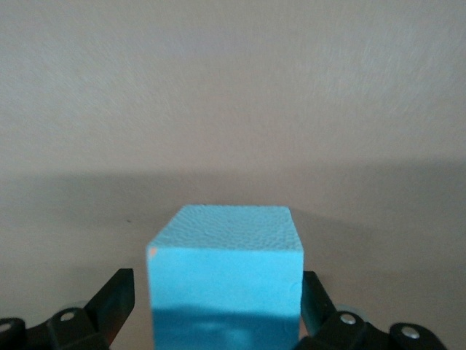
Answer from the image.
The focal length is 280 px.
Sideways adjustment for the cyan block at [226, 270]?
right by 0.3in

In the wrist cam, what up/down offset separates the end effector's pointing axis from the cyan block at [226, 270]?
up by 1.3in

